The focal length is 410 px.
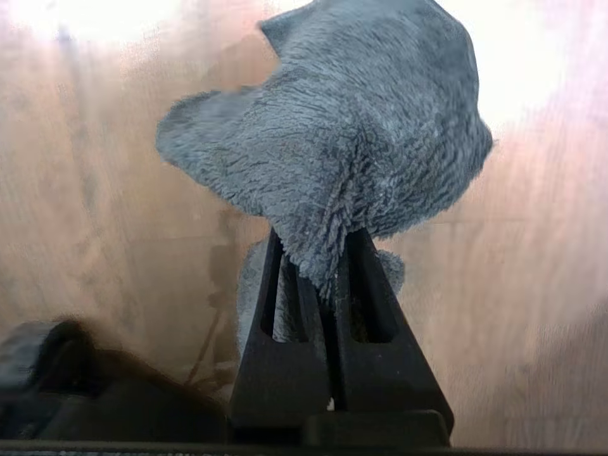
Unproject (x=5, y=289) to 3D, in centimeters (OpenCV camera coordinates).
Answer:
(-41.5, 8.5, 54.3)

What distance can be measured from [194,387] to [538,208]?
1.747ft

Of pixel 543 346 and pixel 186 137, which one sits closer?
pixel 186 137

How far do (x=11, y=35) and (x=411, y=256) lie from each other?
53.6 centimetres

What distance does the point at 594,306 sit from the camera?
57.6 centimetres

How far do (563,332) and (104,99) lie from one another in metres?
0.68

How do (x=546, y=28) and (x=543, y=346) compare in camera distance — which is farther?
(x=543, y=346)

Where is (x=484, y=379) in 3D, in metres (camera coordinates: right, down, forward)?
(0.268, 0.225, 0.616)

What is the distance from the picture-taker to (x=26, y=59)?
1.457ft

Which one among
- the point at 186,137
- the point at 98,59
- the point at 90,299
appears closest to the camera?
the point at 186,137

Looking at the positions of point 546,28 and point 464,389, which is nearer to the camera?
point 546,28

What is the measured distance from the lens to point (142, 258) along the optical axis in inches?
20.85

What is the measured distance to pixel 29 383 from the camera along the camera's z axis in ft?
1.46

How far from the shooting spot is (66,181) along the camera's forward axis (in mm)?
493

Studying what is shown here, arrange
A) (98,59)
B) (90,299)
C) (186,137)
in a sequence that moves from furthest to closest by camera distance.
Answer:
(90,299), (98,59), (186,137)

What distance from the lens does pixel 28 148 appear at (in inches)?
18.82

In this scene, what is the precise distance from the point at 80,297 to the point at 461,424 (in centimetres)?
59.8

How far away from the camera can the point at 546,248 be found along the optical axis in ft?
1.78

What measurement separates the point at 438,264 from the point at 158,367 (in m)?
0.42

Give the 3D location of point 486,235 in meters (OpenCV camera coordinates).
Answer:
(0.232, 0.010, 0.533)

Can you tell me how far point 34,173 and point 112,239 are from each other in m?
0.12

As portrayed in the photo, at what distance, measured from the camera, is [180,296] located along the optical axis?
550 millimetres

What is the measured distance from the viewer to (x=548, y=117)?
1.587 ft
